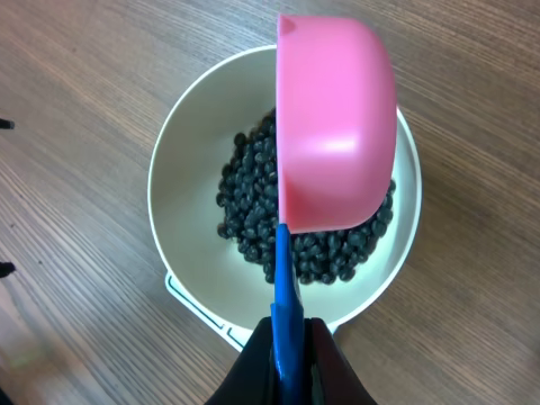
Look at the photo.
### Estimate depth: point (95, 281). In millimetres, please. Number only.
400

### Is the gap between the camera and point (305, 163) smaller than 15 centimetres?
yes

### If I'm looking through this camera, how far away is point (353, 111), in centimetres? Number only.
10.9

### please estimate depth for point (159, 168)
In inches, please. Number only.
9.7

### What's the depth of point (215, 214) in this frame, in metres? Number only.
0.282

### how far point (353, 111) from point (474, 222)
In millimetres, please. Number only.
198

